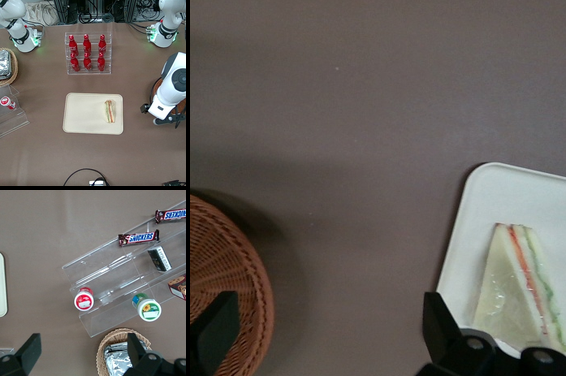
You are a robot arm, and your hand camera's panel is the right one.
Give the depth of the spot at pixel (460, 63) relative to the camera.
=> Approximately 38.2 cm.
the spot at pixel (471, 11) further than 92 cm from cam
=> Nope
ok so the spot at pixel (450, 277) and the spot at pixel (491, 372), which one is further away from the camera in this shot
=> The spot at pixel (450, 277) is further away.
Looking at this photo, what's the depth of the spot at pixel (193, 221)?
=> Close to 39.0 cm.
